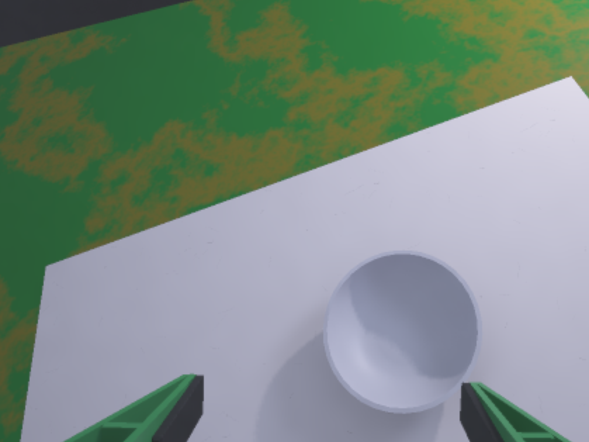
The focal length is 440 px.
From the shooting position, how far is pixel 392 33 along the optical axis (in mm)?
471

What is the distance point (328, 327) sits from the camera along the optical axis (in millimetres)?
318

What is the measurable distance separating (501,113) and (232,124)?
0.279 metres

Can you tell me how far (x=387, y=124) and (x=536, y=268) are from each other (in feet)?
0.625

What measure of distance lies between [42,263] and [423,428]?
1.320ft

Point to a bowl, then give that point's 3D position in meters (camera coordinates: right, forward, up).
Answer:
[402, 331], at (0.081, 0.323, -0.081)

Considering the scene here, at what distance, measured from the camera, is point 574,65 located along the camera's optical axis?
37.2 centimetres

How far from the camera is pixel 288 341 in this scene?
0.356m

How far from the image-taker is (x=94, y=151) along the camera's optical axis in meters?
0.547

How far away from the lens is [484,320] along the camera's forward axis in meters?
0.309

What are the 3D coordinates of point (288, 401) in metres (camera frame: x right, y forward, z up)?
(-0.002, 0.336, -0.132)

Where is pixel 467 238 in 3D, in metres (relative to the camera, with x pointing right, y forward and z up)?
(0.139, 0.339, -0.014)

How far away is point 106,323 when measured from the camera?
1.402ft

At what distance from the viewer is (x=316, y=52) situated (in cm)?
49.7
